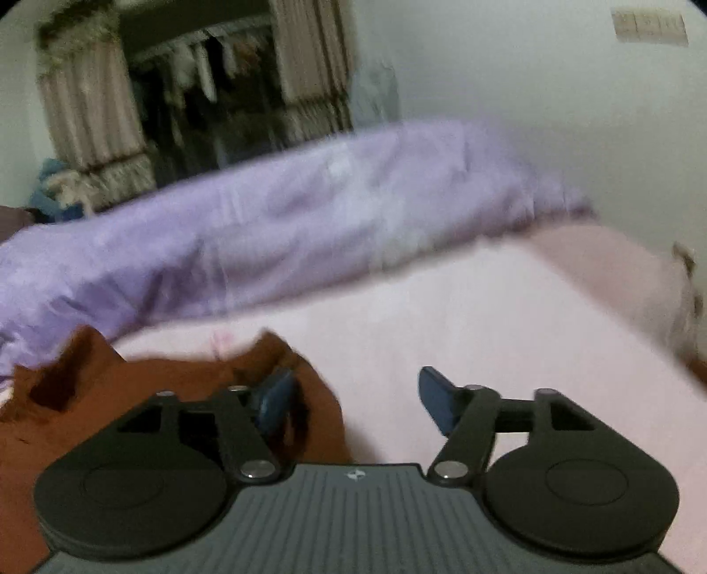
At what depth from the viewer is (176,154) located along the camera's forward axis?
2482mm

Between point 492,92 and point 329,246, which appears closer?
point 329,246

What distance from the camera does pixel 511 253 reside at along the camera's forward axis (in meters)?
0.346

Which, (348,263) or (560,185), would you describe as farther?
(560,185)

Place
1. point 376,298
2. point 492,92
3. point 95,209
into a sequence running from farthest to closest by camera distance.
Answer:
point 95,209, point 492,92, point 376,298

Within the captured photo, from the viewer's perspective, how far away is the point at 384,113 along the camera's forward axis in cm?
196.0

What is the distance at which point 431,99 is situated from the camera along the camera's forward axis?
4.920 feet

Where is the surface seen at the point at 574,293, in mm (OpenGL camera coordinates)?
(211, 3, -267)

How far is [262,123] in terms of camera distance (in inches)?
105.10

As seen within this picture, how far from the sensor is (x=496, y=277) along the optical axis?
31.1cm

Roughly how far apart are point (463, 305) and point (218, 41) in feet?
10.005

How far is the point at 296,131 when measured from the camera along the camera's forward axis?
2.052 m

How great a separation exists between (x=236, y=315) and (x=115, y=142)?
7.330 feet

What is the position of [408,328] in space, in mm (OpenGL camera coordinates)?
(44, -28, -277)

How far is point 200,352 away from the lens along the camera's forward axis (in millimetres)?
297

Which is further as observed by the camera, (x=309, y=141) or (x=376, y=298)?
(x=309, y=141)

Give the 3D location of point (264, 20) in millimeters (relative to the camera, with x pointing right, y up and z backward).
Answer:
(-797, 2396, -2015)

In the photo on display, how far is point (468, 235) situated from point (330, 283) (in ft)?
0.573

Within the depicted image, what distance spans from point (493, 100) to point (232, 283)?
4.138 ft

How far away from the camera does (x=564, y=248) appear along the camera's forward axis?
344 mm

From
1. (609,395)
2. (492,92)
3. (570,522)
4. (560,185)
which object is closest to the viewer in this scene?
(570,522)

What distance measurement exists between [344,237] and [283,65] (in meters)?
2.173

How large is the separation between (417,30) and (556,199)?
5.083 feet
